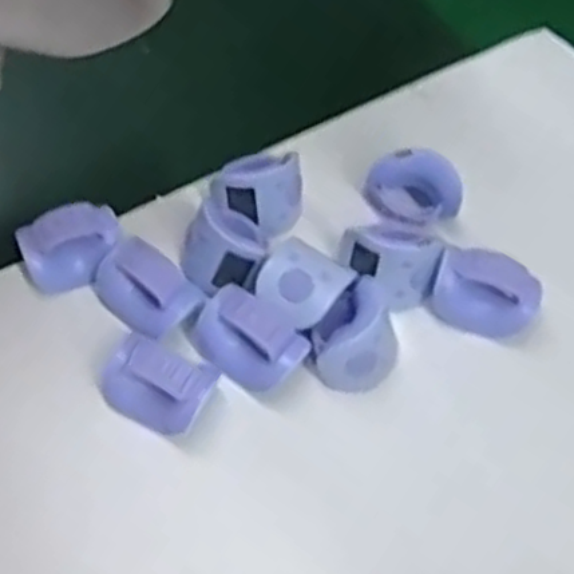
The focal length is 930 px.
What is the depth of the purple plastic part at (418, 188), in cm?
40.3
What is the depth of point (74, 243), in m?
0.372
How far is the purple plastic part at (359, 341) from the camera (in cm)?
36.1
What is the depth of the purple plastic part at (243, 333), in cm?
36.1
